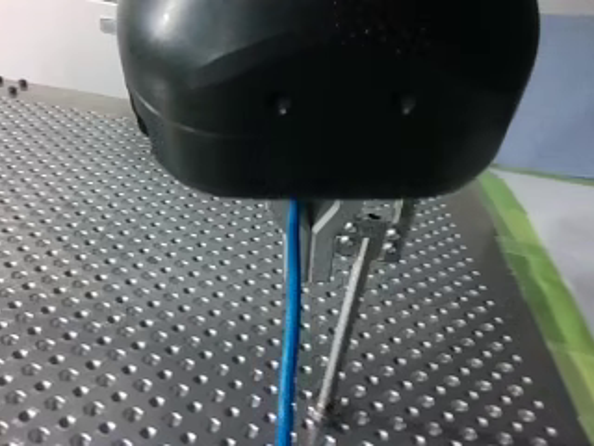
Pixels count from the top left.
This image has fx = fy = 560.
Input: What's the front-to-back distance from the thin post at column 340, row 335 to point column 54, row 131, relative to the camera (mm)?
Output: 293 mm
Input: What's the front-to-back distance from point column 539, row 419 to point column 75, row 129, relative to the camera (mm)?
Output: 254 mm
Input: What's the front-to-back distance from point column 381, row 361 to point column 0, row 192, relative to the camera (mm)?
Output: 98 mm
Input: What's the front-to-back distance from point column 429, row 394 to point column 164, row 277, relative to the camera (mm)?
Output: 53 mm
Input: Calculate the distance from point column 164, row 277 to the thin post at column 340, row 335. Give it in mm.
Output: 158 mm
Input: what is distance between point column 54, row 131 and point column 75, row 129
Give it in mm.
Output: 22 mm
